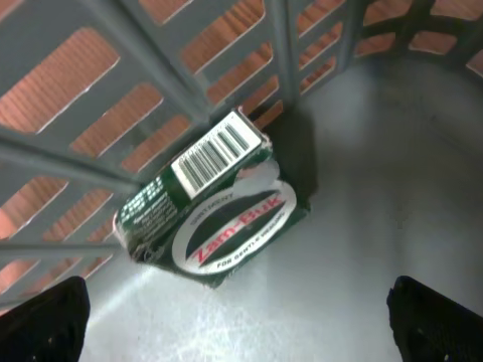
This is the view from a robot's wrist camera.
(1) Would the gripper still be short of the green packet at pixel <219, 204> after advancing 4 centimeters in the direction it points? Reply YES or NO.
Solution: NO
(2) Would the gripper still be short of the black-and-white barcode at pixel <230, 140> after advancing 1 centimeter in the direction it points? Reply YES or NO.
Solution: YES
